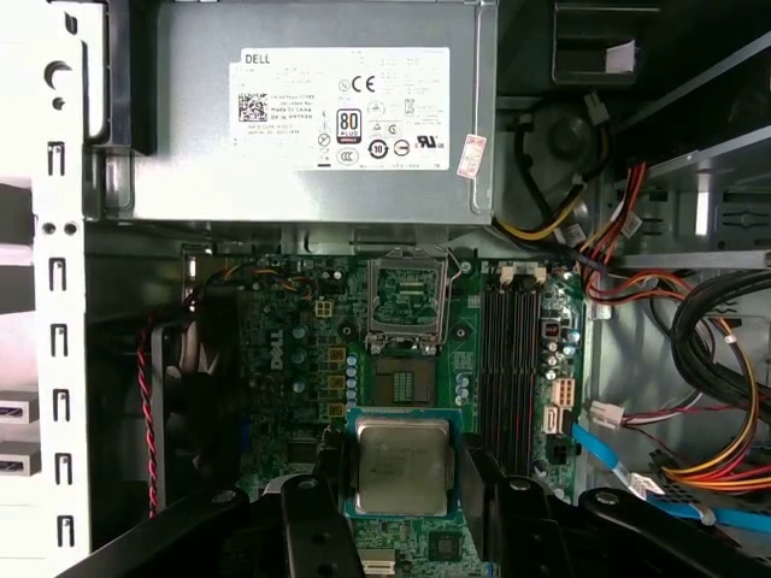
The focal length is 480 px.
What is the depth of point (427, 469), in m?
0.155
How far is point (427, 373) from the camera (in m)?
0.314
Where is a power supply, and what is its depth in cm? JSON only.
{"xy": [302, 119], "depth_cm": 16.8}
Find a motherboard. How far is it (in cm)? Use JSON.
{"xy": [289, 363], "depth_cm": 31.7}
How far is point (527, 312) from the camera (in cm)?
30.8
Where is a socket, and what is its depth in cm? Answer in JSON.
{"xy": [411, 295], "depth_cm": 31.3}
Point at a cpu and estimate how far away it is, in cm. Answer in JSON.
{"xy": [400, 471], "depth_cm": 15.5}
